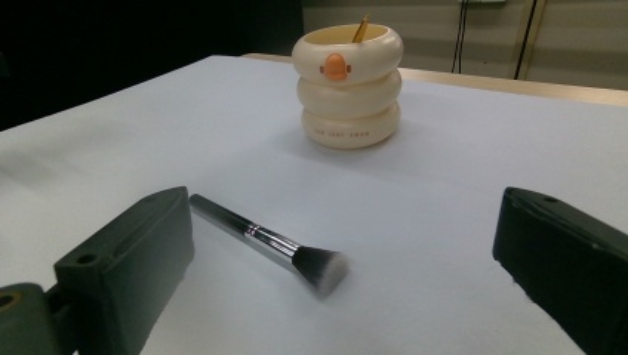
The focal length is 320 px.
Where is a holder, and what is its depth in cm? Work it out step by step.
Location: (348, 85)
Endpoints: (298, 91), (401, 77)
Span in pixels = √((401 − 298)² + (91 − 77)²) = 104 px
True span ≈ 9.5 cm
Depth = focal length × true span / span in pixels = 320 × 9.5 / 104 = 29.2 cm
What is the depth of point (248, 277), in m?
0.205
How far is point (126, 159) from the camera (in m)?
0.356
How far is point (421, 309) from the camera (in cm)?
17.3
